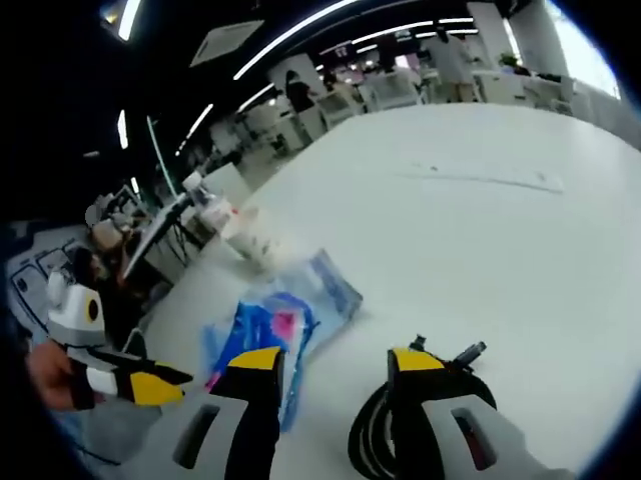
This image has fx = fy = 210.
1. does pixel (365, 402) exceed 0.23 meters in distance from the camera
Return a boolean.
False
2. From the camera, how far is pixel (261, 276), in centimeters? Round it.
31 centimeters or so.
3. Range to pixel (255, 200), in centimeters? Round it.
Around 57 centimeters.
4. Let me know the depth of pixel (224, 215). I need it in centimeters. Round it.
It's 30 centimeters away.
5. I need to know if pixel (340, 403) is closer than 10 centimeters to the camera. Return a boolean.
False
